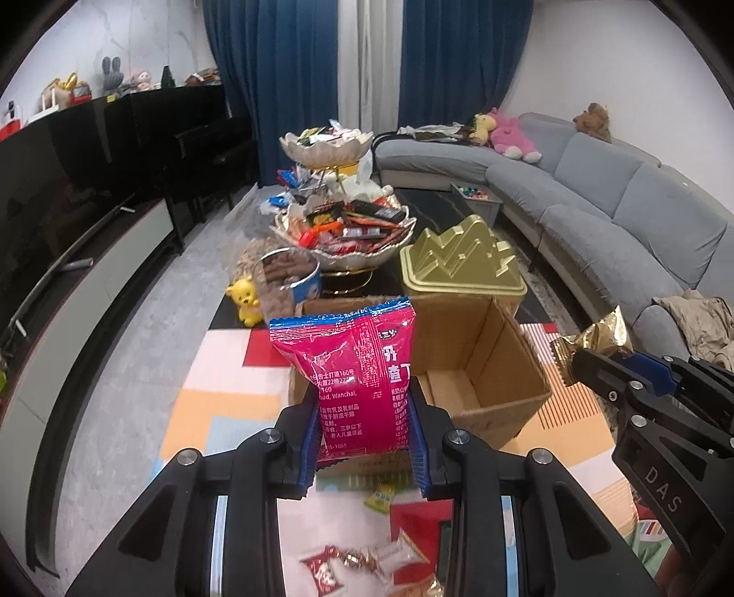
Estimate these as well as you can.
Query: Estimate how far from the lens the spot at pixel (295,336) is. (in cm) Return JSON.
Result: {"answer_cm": 10.3}
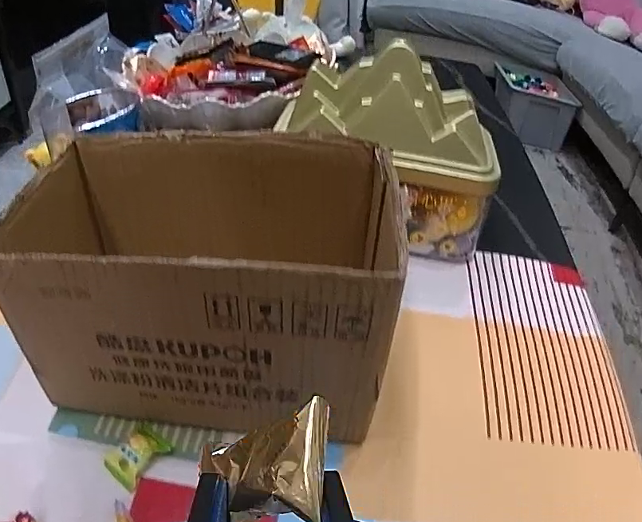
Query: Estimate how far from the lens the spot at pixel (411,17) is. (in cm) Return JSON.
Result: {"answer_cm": 170.9}
